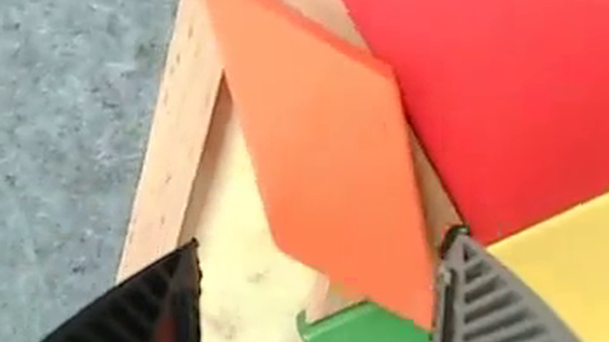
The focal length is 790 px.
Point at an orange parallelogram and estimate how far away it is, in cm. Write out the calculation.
Position in the image: (325, 143)
Endpoints: (252, 163), (405, 118)
Size in the image = √((405 - 252)² + (163 - 118)²) = 159 px
Actual size ≈ 2.6 cm
Distance = focal length · actual size / size in the image = 790 · 2.6 / 159 = 12.9 cm
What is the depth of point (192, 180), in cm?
13.9
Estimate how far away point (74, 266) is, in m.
0.158
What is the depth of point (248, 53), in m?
0.124
